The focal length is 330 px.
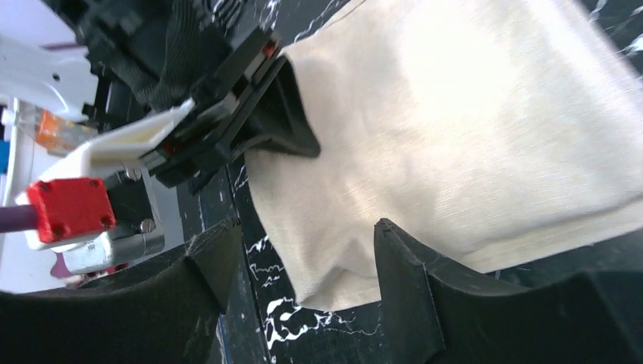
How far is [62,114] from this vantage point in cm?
35.7

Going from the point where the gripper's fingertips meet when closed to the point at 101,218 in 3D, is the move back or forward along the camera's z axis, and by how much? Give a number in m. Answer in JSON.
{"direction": "back", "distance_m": 0.042}

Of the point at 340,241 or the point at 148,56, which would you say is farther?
the point at 340,241

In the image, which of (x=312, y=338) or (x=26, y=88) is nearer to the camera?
(x=312, y=338)

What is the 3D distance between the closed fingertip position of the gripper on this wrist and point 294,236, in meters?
0.106

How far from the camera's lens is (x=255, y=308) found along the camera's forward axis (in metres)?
0.338

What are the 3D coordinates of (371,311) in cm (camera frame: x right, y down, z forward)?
(3.6, 9.3, 24.3)

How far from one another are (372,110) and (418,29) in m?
0.069

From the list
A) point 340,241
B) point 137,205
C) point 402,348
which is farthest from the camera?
point 340,241

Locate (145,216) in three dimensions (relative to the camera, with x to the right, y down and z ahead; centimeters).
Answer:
(-7.1, 1.2, 13.1)

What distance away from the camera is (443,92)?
229 mm

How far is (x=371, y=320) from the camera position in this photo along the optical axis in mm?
241

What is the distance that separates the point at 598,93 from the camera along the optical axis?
16.7cm

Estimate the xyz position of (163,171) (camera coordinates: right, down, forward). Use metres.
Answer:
(-0.083, -0.007, 0.171)

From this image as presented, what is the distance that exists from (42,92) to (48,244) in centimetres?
32.7

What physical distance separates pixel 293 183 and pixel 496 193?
5.72 inches

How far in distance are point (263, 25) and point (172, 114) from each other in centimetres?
31.8

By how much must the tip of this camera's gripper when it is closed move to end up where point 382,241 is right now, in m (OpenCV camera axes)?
(0.031, 0.004, -0.023)

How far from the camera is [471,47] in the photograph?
22.0cm

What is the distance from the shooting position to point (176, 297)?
8.3 cm

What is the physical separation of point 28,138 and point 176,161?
732 millimetres

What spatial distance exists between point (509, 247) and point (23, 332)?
20.5 centimetres

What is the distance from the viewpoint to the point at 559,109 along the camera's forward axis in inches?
7.07

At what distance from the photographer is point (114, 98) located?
0.383 m

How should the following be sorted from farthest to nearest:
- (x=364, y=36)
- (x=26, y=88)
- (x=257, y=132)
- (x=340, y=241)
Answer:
(x=26, y=88), (x=364, y=36), (x=340, y=241), (x=257, y=132)

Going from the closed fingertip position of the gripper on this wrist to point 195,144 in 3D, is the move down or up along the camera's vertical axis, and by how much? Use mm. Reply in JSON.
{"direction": "up", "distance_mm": 37}

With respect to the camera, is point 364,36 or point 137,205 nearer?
point 137,205
